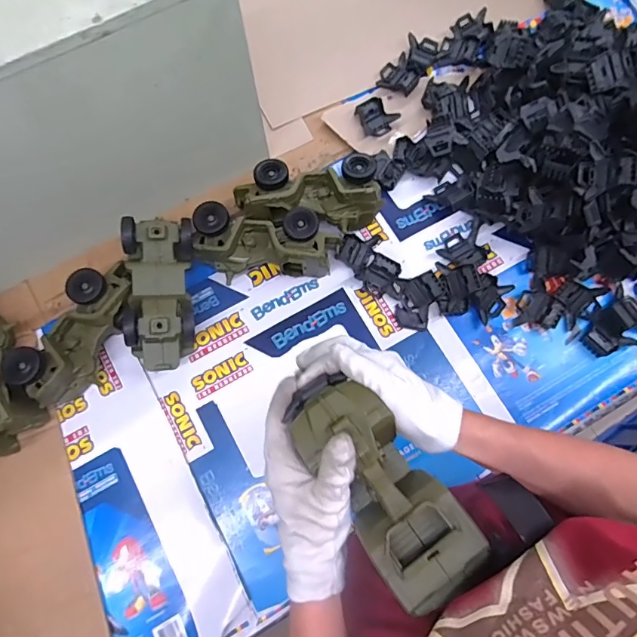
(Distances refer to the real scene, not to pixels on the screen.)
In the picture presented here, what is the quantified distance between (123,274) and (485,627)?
508 mm

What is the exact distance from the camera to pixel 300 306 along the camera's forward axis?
0.604 m

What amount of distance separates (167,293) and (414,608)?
16.41 inches

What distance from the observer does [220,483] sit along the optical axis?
54.8cm

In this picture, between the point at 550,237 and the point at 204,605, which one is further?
the point at 550,237

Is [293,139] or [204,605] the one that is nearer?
[204,605]

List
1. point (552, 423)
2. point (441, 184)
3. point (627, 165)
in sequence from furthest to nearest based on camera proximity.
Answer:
point (441, 184) > point (552, 423) > point (627, 165)

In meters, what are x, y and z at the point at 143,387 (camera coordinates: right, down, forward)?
(-0.228, 0.090, 0.579)

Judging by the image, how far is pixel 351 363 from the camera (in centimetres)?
36.7

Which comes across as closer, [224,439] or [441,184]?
[224,439]

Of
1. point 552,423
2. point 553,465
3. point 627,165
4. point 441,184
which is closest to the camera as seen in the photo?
point 553,465

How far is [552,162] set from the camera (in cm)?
54.7

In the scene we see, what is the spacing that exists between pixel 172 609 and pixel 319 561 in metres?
0.277

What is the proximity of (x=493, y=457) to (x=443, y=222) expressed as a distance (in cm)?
37.6

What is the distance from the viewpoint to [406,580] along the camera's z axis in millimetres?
319

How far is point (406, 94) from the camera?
0.670 m

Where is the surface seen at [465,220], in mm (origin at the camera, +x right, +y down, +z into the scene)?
(211, -142, 640)

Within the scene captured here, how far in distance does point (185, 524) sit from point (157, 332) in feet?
0.767

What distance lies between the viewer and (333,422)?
355 mm

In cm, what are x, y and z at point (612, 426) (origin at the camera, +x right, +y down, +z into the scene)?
(82.3, 30.1, 124.5)

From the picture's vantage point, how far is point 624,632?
203 mm

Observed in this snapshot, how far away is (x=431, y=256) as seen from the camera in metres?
0.601

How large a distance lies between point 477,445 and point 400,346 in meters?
0.228
